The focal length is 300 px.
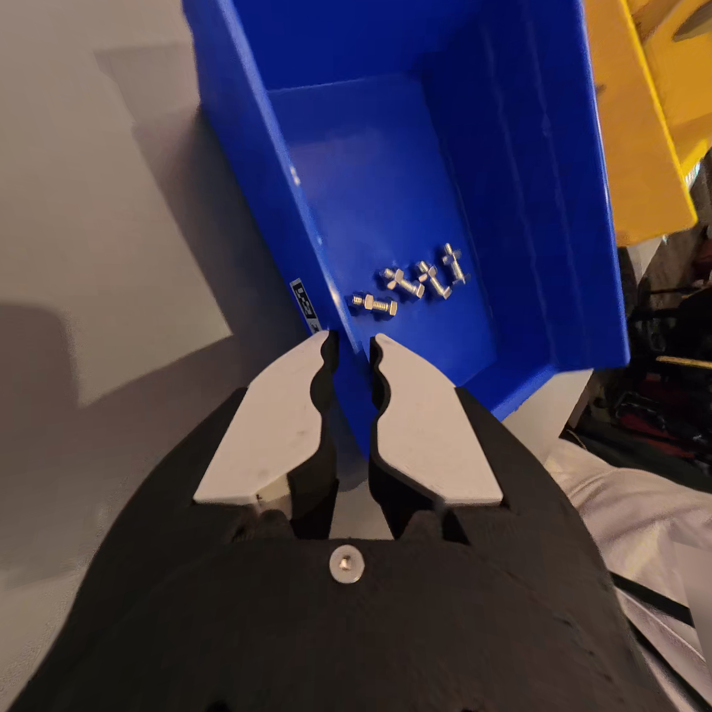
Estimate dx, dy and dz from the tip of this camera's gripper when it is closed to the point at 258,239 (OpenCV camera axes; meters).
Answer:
(-0.063, -0.067, 0.050)

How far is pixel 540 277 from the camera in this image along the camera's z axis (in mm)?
245

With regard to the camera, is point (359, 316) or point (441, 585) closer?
point (441, 585)

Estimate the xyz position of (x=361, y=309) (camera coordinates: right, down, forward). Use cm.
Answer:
(0.4, -3.5, 22.5)

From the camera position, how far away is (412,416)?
0.275ft

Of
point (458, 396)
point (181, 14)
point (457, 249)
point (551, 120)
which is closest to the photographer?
point (458, 396)

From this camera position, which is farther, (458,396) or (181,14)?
(181,14)

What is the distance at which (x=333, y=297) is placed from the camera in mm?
125

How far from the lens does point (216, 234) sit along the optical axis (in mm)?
183

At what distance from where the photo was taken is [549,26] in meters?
0.174

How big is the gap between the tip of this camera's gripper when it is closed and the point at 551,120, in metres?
0.199

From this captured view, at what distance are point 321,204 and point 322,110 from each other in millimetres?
61

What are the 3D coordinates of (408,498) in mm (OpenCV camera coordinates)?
(12, 32, 68)

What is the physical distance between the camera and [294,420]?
8.3 cm

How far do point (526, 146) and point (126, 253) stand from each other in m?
0.267

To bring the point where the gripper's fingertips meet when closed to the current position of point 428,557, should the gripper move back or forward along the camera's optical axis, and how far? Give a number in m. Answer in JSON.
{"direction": "back", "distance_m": 0.093}

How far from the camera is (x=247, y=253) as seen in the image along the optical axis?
0.629 feet

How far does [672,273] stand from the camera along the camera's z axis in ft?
7.385

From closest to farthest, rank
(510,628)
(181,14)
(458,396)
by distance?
1. (510,628)
2. (458,396)
3. (181,14)

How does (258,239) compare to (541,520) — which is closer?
(541,520)

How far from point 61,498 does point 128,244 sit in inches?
5.48

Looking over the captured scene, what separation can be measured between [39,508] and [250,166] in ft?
0.662

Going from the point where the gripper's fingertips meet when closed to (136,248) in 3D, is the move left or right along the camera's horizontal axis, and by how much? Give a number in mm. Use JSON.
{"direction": "left", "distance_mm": 120}

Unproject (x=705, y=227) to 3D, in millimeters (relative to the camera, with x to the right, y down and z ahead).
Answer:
(2908, -1066, 2486)

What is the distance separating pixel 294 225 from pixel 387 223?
128 millimetres

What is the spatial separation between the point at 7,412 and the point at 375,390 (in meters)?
0.181

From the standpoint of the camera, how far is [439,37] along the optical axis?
20.4cm
